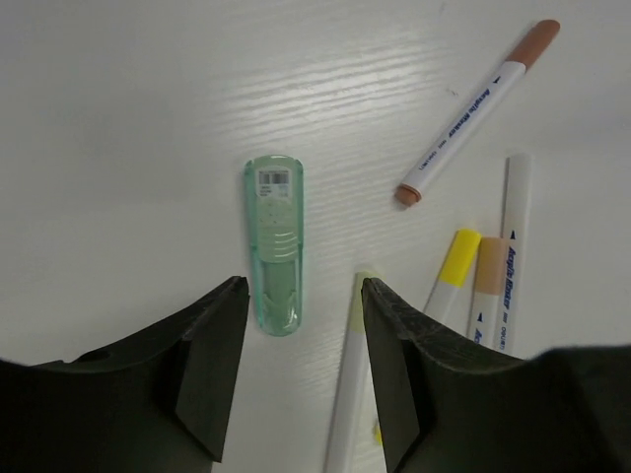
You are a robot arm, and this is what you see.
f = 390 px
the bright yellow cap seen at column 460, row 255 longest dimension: 30 mm
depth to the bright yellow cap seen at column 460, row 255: 198 mm
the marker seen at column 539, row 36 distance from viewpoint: 196 mm
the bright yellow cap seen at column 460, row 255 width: 12 mm
